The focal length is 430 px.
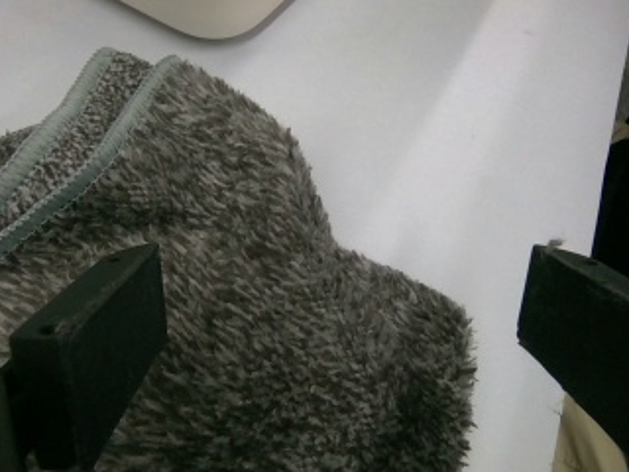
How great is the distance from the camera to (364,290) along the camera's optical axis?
13.1 cm

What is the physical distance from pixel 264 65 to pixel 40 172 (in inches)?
5.30

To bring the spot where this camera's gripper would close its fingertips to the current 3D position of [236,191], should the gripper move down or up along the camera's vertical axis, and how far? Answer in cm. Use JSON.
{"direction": "up", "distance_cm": 2.1}

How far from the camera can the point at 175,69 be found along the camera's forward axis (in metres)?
0.14

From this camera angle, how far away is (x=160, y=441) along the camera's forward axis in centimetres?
9.3

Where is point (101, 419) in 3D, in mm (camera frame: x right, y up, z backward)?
(-34, -29, -67)

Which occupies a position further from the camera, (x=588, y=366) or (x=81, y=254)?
(x=81, y=254)

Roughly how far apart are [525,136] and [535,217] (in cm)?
4.6

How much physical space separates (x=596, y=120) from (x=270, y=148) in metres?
0.19

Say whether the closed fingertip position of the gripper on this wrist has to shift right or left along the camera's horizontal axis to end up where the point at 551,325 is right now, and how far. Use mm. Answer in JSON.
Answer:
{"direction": "right", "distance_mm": 34}

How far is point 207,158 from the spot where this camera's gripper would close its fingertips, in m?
0.06

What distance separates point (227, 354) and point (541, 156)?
18.6 cm

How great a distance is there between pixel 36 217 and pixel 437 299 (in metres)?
0.12

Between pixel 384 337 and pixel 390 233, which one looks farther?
pixel 390 233

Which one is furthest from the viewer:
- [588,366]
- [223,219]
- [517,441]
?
[517,441]

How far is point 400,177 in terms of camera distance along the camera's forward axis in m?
0.19

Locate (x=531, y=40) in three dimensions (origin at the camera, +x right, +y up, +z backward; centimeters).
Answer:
(12.6, 11.4, -24.9)

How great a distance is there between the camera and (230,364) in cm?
10.0

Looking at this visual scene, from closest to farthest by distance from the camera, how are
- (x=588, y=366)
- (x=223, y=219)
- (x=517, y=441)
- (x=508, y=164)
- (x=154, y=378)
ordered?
(x=588, y=366)
(x=154, y=378)
(x=223, y=219)
(x=517, y=441)
(x=508, y=164)

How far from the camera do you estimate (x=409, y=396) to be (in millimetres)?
113

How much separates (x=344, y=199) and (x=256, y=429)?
109 mm

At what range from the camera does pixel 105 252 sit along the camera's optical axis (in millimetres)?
114

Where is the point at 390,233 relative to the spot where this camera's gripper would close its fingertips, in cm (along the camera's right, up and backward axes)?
(2.5, 0.9, -6.7)

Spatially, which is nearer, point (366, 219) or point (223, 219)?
point (223, 219)

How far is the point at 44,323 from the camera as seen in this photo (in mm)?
61

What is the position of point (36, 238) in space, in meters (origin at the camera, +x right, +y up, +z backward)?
(-0.070, -0.001, -0.106)

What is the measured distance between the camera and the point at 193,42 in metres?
0.21
